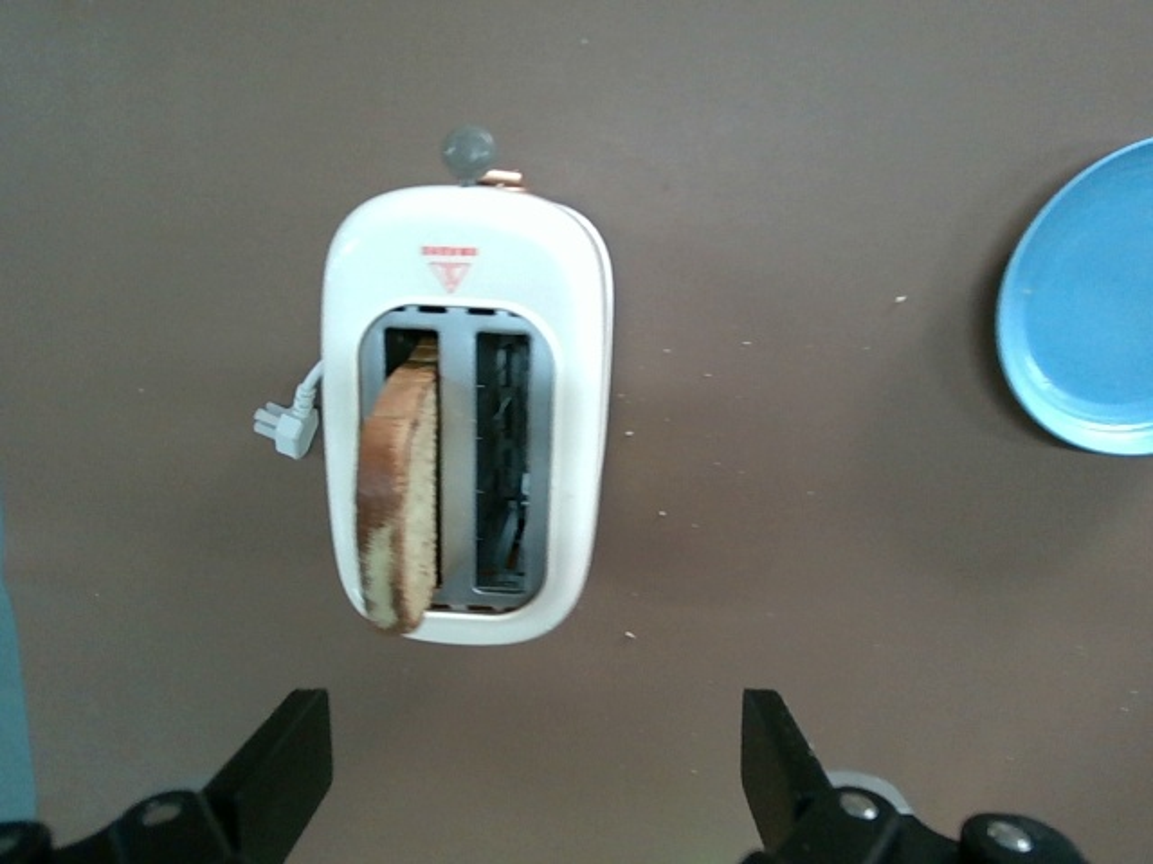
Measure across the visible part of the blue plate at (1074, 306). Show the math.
Real size: about 16.6 cm
Opposite edges: (1074, 179), (1074, 443)
Size in the image = 443 - 179 = 264 px
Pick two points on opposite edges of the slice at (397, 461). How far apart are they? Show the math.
Real size: about 11.3 cm
Opposite edges: (397, 368), (397, 632)
Size in the image = 632 - 368 = 264 px
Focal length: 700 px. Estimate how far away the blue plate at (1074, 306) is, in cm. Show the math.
Distance from the camera = focal length * real size / size in the image = 700 * 16.6 / 264 = 44.0 cm
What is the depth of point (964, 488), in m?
0.490
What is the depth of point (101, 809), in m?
0.589
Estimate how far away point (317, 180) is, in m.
0.446
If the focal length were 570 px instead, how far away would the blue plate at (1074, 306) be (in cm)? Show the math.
Distance from the camera = focal length * real size / size in the image = 570 * 16.6 / 264 = 35.8 cm
